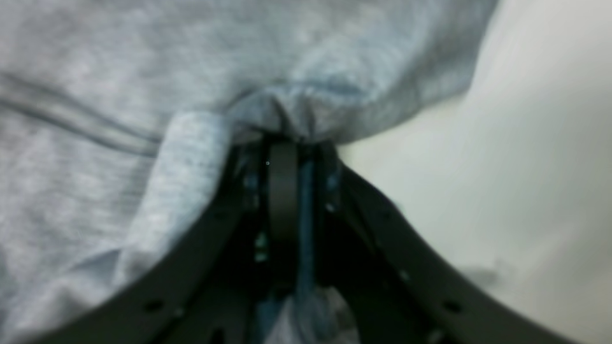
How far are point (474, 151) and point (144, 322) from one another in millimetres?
112

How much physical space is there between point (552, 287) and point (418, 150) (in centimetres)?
9.6

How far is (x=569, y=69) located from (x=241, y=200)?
0.114m

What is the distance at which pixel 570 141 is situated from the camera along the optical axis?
12.2 centimetres

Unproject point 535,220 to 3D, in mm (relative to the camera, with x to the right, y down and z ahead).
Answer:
(91, 19, 134)

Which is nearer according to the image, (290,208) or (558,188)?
(290,208)

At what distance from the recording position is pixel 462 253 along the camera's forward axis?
0.138m

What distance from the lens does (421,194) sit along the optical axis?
127mm

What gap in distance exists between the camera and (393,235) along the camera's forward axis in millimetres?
76

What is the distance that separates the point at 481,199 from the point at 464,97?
1.59 inches

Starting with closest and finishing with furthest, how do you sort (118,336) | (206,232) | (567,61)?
1. (118,336)
2. (206,232)
3. (567,61)

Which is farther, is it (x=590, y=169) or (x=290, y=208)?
(x=590, y=169)

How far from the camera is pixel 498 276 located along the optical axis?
143mm

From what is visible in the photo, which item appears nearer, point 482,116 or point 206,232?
point 206,232

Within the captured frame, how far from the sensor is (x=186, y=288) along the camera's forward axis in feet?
0.201

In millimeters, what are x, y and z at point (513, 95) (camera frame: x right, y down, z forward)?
(70, -26, 115)

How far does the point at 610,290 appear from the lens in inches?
5.93

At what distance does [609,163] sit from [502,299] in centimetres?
7.0

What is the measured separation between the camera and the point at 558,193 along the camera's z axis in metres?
0.130

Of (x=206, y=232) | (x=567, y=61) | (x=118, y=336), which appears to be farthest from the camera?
(x=567, y=61)

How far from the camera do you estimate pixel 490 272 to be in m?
0.142

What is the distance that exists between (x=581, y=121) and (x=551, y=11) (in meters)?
0.041

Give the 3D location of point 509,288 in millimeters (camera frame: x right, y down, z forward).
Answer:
(89, 51, 146)
